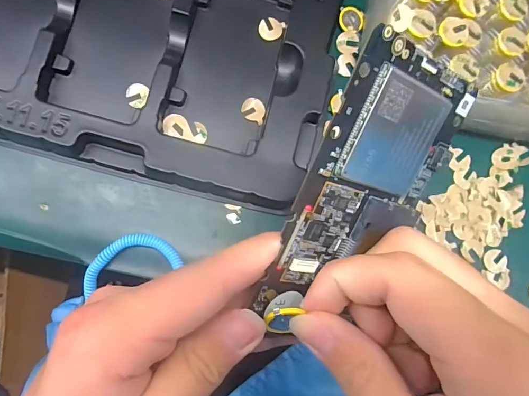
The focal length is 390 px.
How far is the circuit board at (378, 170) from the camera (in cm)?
15.8
